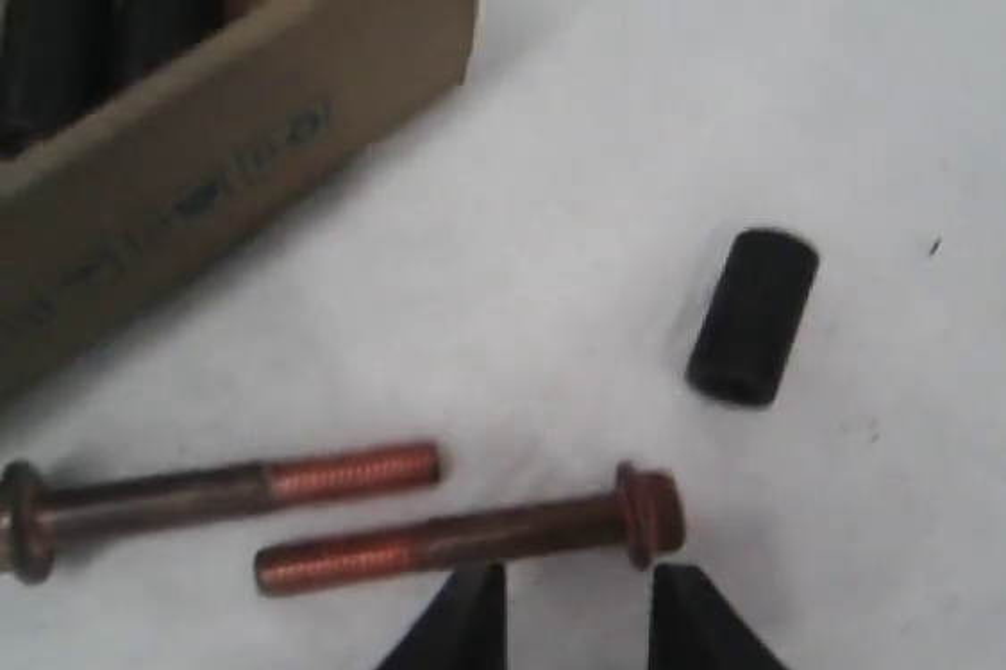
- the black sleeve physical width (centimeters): 1.8
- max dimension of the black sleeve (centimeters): 3.5
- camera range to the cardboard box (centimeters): 13.4
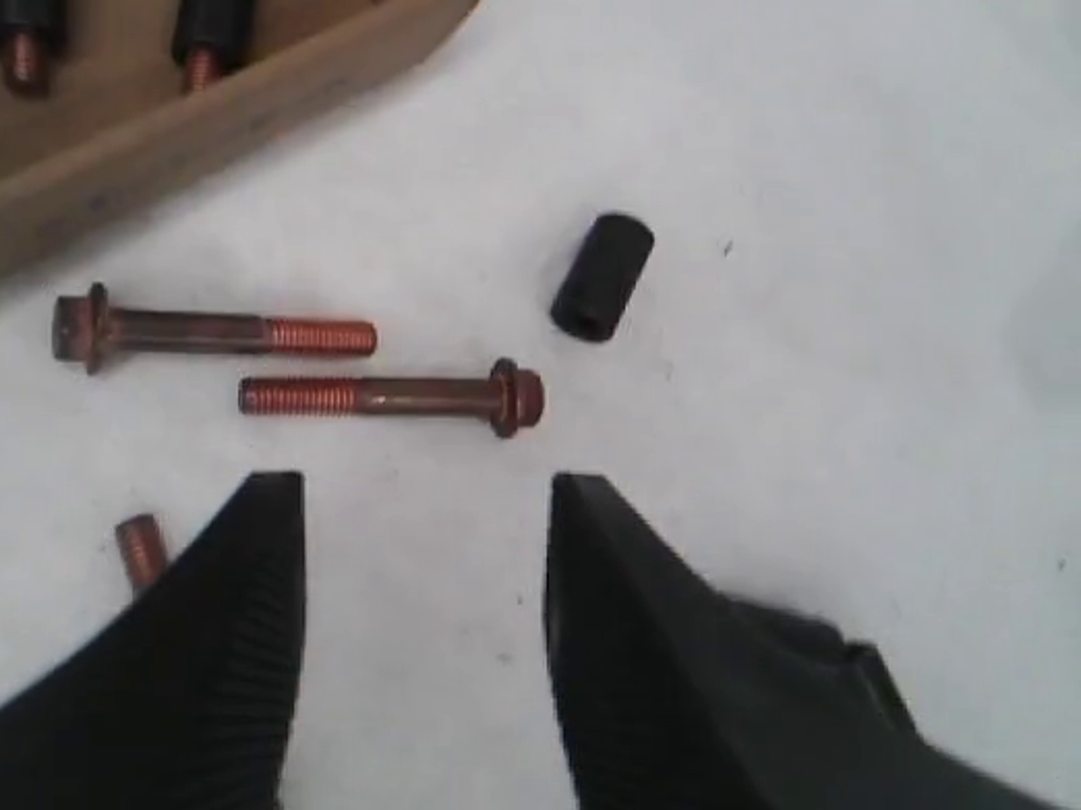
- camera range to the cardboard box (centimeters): 22.0
